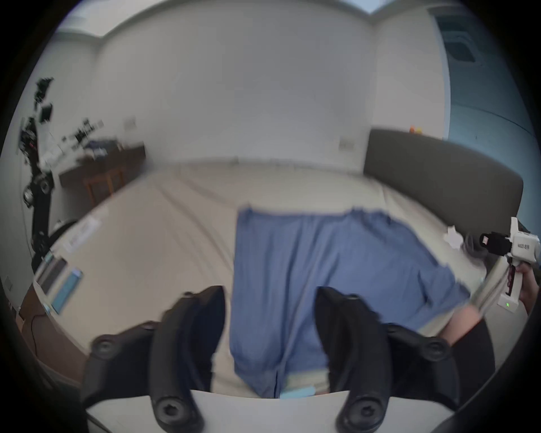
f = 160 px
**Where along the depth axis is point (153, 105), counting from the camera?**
991 millimeters

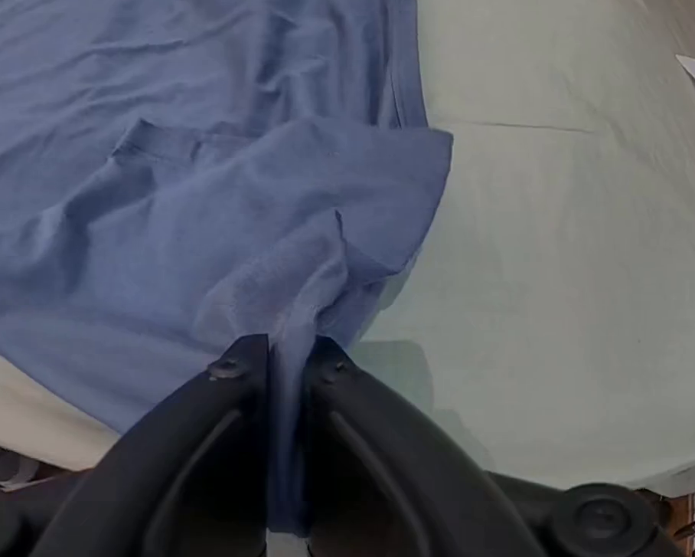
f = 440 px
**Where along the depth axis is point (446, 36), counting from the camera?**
287 millimeters

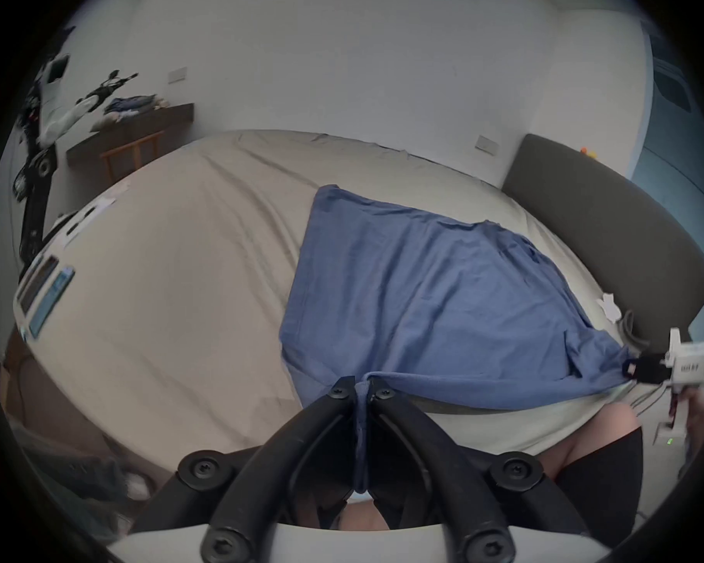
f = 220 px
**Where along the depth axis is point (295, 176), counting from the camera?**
554 millimeters

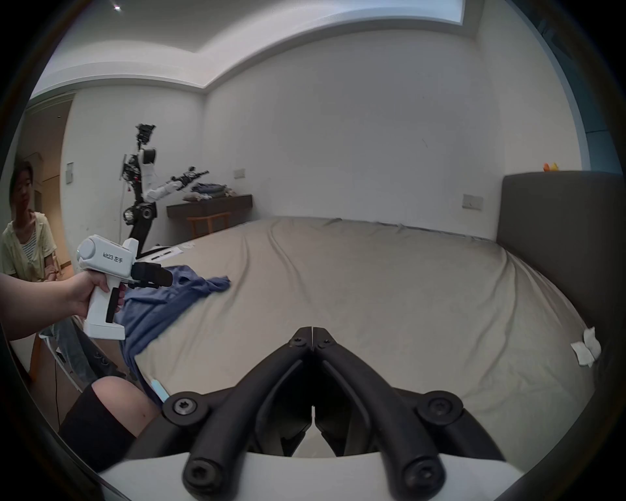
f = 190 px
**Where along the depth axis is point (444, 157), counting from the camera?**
1001 millimeters

